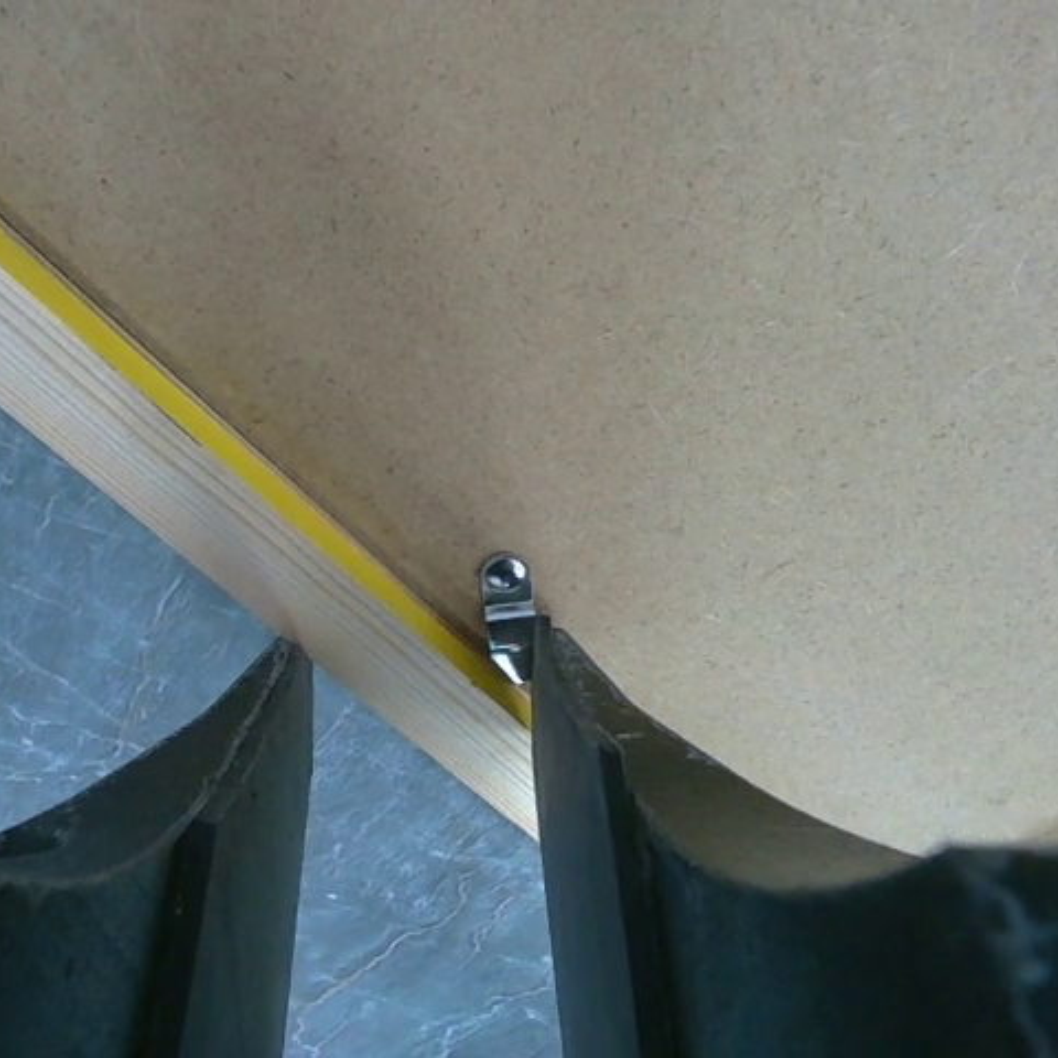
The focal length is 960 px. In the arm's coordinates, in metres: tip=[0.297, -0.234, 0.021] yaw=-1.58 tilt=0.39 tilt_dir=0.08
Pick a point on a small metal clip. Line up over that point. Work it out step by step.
Small metal clip: at (508, 596)
Where the gripper would land: (423, 650)
Offset right in the image ≈ 0.013 m
Offset up in the image ≈ 0.007 m
Image right, in the arm's axes = (cos(yaw), sin(yaw)) = (cos(-1.58), sin(-1.58)) = (-0.009, -1.000)
Image up, in the arm's axes = (-sin(yaw), cos(yaw)) = (1.000, -0.009)
Move = offset right × image right + offset up × image up = 0.013 × (-0.009, -1.000) + 0.007 × (1.000, -0.009) = (0.007, -0.013) m
New position = tip + move = (0.297, -0.234) + (0.007, -0.013) = (0.304, -0.247) m
Distance to move = √(0.007² + (-0.013)²) = 0.015 m
Lined up to begin with (within 0.02 m)? 0.015 < 0.02, so yes
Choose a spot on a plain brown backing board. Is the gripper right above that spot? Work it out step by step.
Plain brown backing board: at (801, 309)
Where the gripper would land: (423, 650)
Offset right in the image ≈ 0.051 m
Offset up in the image ≈ 0.052 m
Image right, in the arm's axes = (cos(yaw), sin(yaw)) = (cos(-1.58), sin(-1.58)) = (-0.009, -1.000)
Image up, in the arm's axes = (-sin(yaw), cos(yaw)) = (1.000, -0.009)
Move = offset right × image right + offset up × image up = 0.051 × (-0.009, -1.000) + 0.052 × (1.000, -0.009) = (0.052, -0.051) m
New position = tip + move = (0.297, -0.234) + (0.052, -0.051) = (0.349, -0.285) m
Distance to move = √(0.052² + (-0.051)²) = 0.073 m
Lined up (within 0.02 m)? 0.073 ≥ 0.02, so no
